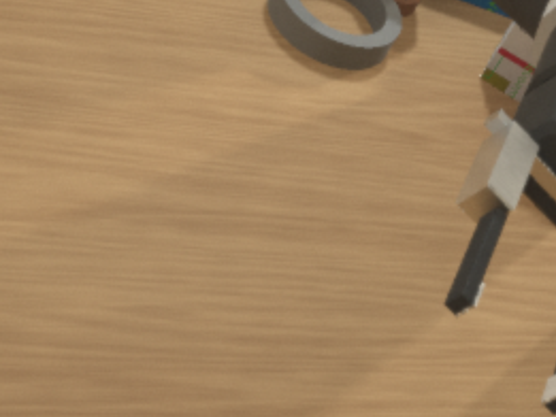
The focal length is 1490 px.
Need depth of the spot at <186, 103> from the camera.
1016 mm.
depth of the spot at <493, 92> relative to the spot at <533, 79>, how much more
465 mm.
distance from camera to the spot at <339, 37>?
1092 mm.
